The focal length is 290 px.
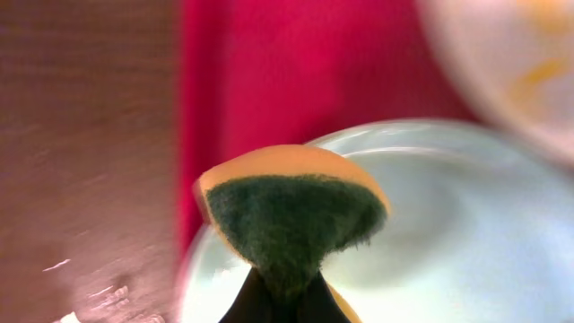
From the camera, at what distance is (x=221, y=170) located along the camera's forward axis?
126 mm

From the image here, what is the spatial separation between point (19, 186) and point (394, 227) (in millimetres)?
198

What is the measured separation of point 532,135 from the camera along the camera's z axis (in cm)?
12.3

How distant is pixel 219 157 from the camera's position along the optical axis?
141mm

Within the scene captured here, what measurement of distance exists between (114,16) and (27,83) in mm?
60

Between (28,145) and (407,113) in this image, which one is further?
(28,145)

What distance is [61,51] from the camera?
14.7cm

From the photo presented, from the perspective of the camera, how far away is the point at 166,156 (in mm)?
146

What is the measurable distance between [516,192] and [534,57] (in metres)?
0.057

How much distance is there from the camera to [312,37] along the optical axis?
0.428ft

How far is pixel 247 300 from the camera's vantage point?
0.064 m

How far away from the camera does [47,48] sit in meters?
0.148

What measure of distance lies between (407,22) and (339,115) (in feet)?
0.160

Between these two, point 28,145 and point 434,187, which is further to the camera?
point 28,145

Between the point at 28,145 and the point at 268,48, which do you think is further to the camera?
the point at 28,145

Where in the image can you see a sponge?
[291,215]

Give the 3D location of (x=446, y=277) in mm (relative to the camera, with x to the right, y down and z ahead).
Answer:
(72, 53, 132)

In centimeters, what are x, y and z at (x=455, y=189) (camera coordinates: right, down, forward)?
(7.4, 1.2, 12.8)
